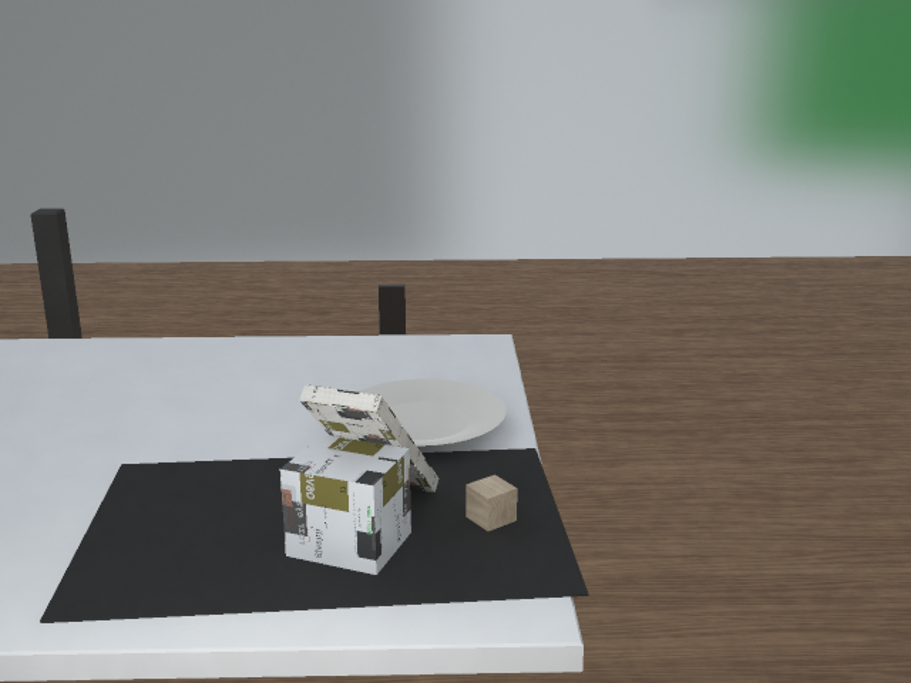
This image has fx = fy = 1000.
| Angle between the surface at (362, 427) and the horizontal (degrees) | 47 |
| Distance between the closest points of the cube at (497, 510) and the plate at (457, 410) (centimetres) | 11.2 |
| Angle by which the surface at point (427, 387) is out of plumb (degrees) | 73 |
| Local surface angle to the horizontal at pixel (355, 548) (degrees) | 90 |
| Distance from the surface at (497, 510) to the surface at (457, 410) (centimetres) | 26.4 |
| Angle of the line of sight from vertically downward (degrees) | 71 |
